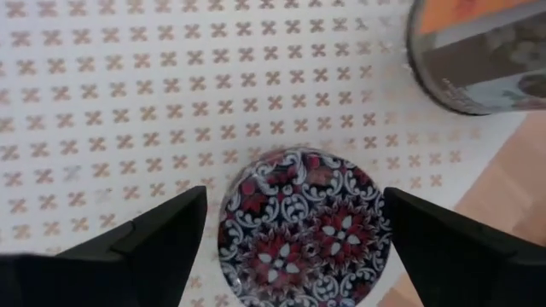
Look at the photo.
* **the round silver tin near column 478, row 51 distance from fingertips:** 8.4 cm
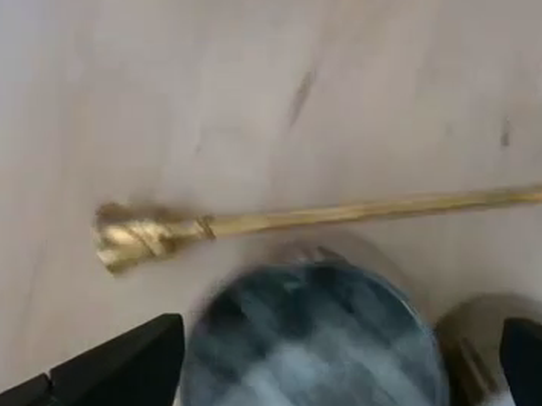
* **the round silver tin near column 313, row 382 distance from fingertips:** 4.1 cm
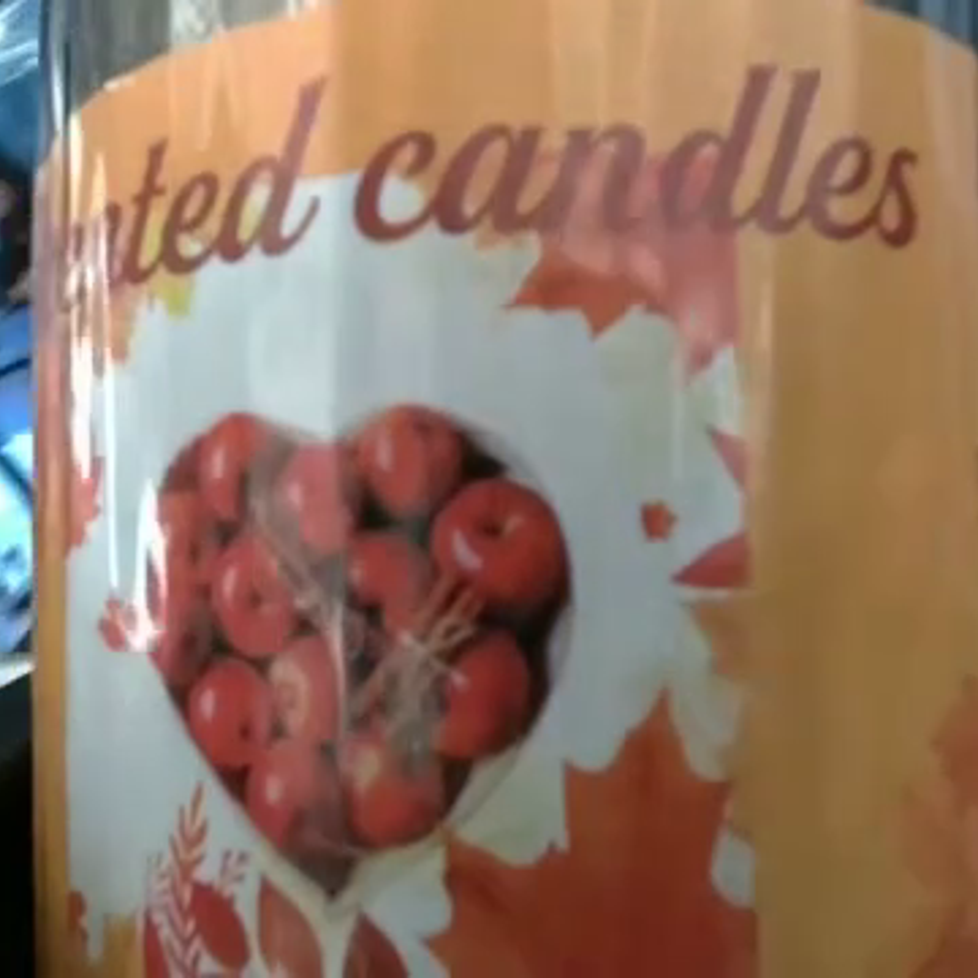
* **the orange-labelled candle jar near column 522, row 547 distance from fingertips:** 6.3 cm
